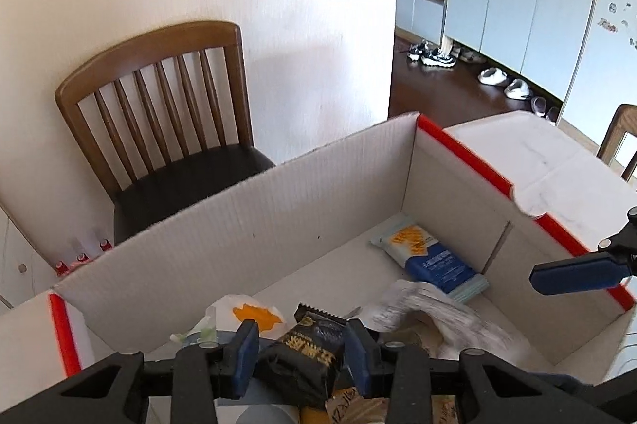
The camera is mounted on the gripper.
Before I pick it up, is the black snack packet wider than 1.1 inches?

yes

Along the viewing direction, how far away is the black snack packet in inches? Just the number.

7.1

